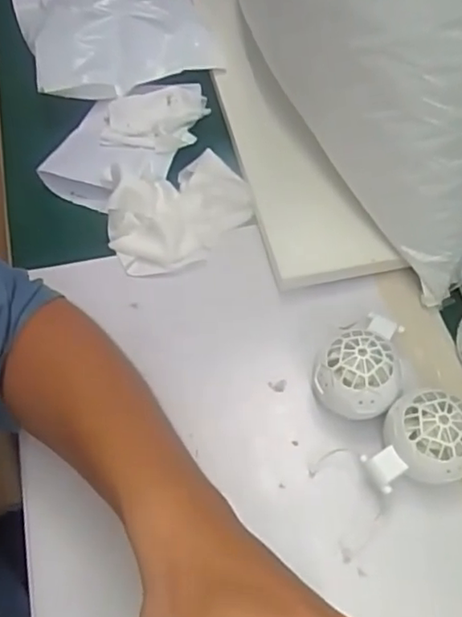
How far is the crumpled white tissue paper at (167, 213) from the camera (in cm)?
54.1
